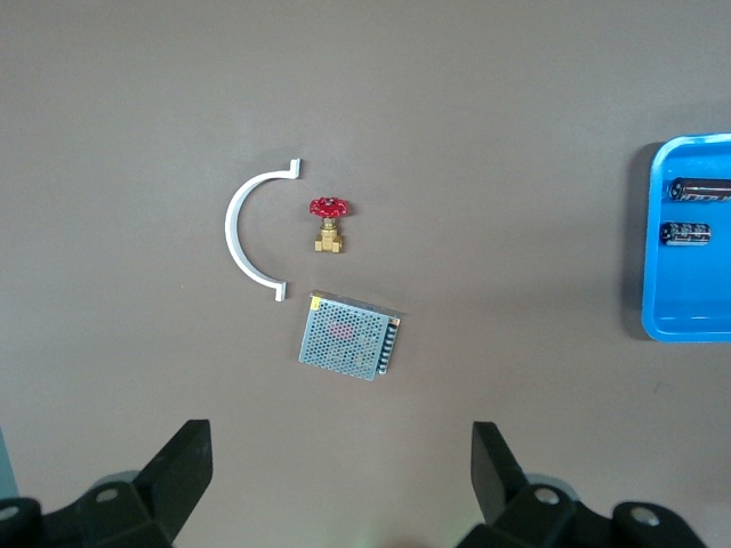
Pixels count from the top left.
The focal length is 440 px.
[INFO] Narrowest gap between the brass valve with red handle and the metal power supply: 53 millimetres
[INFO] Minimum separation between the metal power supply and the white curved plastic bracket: 41 millimetres
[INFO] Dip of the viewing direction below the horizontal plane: 78°
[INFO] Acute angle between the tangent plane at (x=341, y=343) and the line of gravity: 84°
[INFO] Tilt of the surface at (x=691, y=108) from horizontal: 0°
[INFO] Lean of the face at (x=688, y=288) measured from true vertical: 90°
